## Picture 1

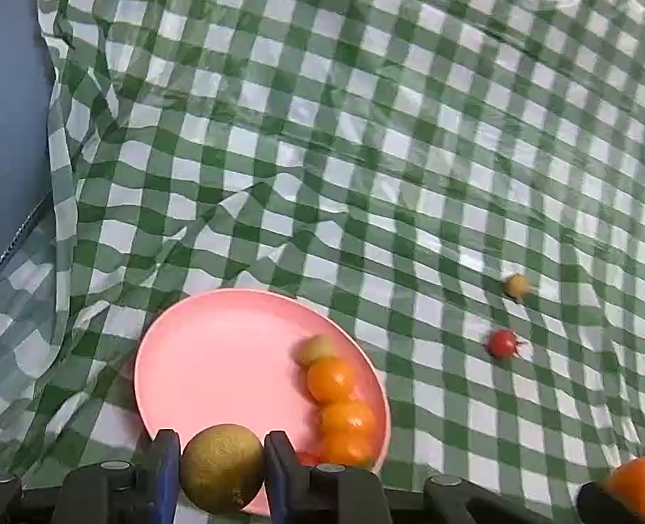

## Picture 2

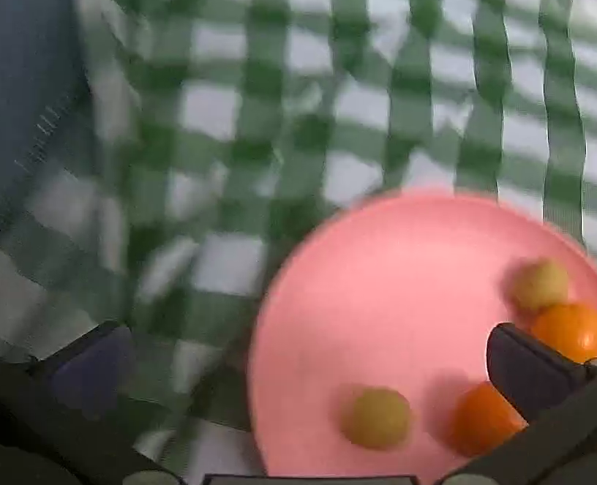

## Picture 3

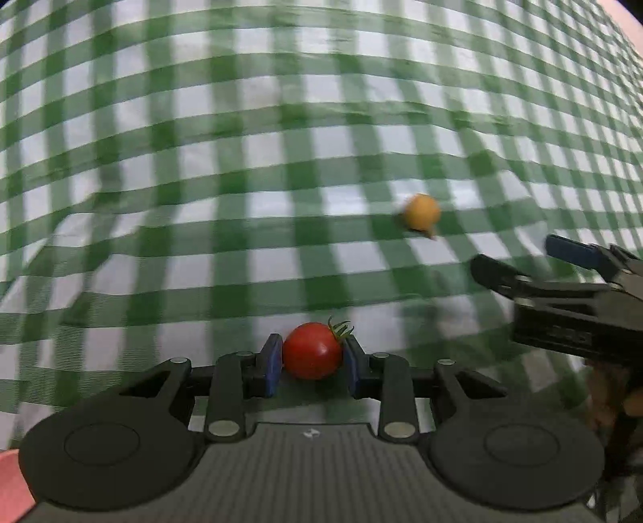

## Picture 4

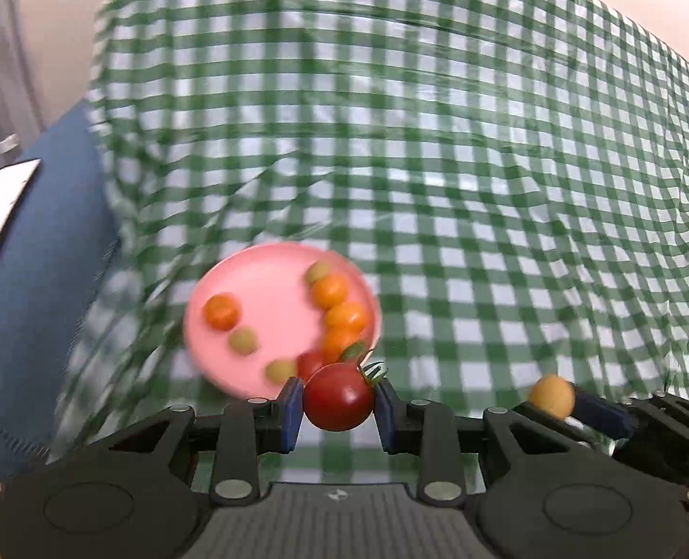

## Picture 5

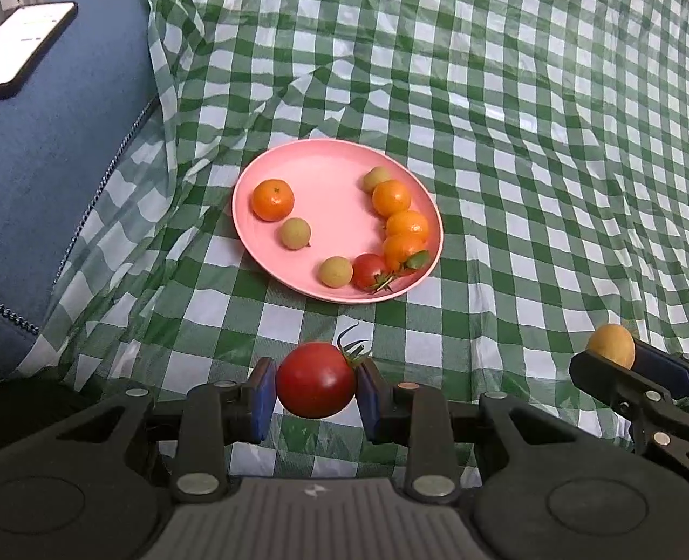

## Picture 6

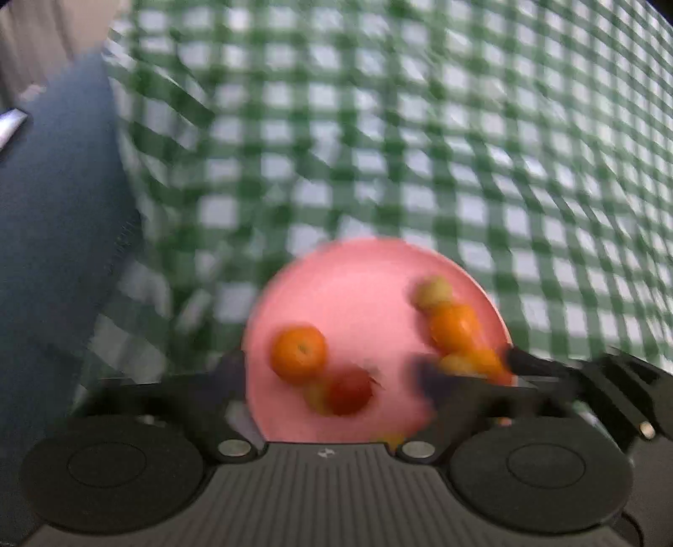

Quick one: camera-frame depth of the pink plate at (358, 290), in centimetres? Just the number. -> 24.2
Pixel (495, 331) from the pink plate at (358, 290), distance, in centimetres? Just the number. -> 11.5
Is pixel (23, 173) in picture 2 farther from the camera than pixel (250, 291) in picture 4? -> nope
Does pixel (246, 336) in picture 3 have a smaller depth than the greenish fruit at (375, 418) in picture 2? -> yep
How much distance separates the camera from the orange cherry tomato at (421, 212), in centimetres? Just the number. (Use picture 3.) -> 21.9
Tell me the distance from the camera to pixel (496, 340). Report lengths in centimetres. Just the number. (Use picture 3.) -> 17.9
